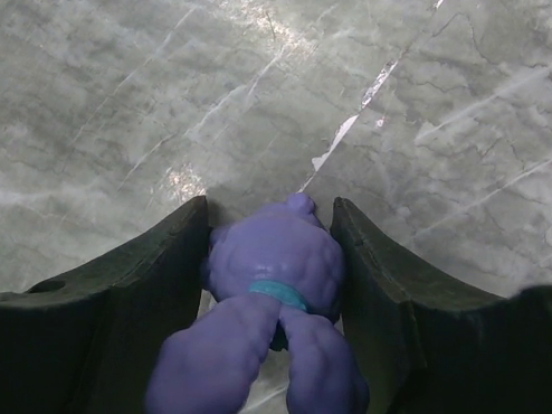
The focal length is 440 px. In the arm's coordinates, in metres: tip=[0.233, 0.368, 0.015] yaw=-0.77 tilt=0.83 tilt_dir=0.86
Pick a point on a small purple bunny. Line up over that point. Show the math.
Small purple bunny: at (273, 267)
Going straight down, the gripper lands at: (270, 208)
Gap right in the image: about 0.006 m
Gap up in the image: about -0.005 m
Image right, in the arm's axes = (cos(yaw), sin(yaw)) = (cos(-0.77), sin(-0.77)) = (0.718, -0.696)
Image up, in the arm's axes = (-sin(yaw), cos(yaw)) = (0.696, 0.718)
Move = gap right * image right + gap up * image up = 0.006 * (0.718, -0.696) + (-0.005) * (0.696, 0.718) = (0.001, -0.008) m
Target = tip + move = (0.233, 0.368) + (0.001, -0.008) = (0.234, 0.360) m
Distance to move = sqrt(0.001^2 + (-0.008)^2) = 0.008 m
Lined up already (within 0.02 m)? 0.008 < 0.02, so yes
